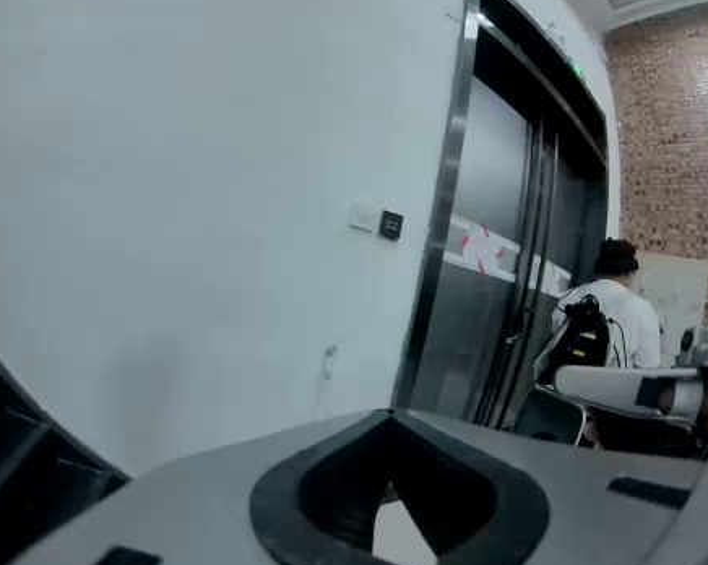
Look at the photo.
From the camera, how far is the broom located at <330, 361> in inches? A rough figure will do. Tell me briefly.
About 33 inches.
Is the camera closer to the spot at <541, 195> than to the spot at <384, 323>? Return a boolean.
false
Which has more distance from the camera: the spot at <468, 364> or the spot at <233, 328>? Tell me briefly.
the spot at <468, 364>
Check: the spot at <317, 77> nearer than 40 inches to camera? Return a boolean.
true
Could you estimate how far the spot at <424, 192> is from the camera in inches? A rough figure will do. Tell me briefly.
It's about 35 inches away.
Checking: how far is the spot at <259, 406> from my camera right now in inches? A rough figure will do. Tell me briefly.
Roughly 30 inches.
